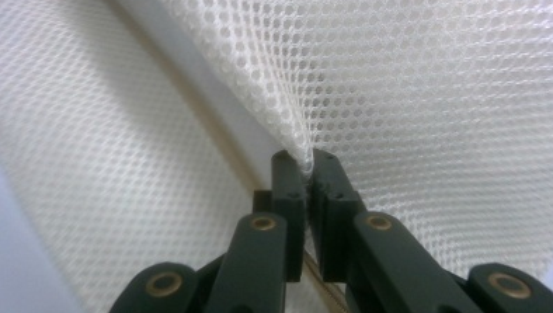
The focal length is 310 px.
Input: Can you tell how far point 451,114 is from the camera, in cm?
Output: 11.1 centimetres
Input: distance camera point 520,142
Use cm.
Output: 11.7 centimetres
Input: Depth of point 507,108 from the viewer, in cm?
Output: 11.2 centimetres
Input: Along the viewing direction, how far away is point 299,164, in cm?
Output: 9.3 centimetres
Input: Give me the range from the camera to point 550,124. Use cm.
Output: 11.4 centimetres
Input: What's the z-distance of point 153,163 from the camera, in cm?
Output: 12.0 centimetres
Input: Guess how far point 6,237 is from the lens. Use cm.
Output: 11.2 centimetres
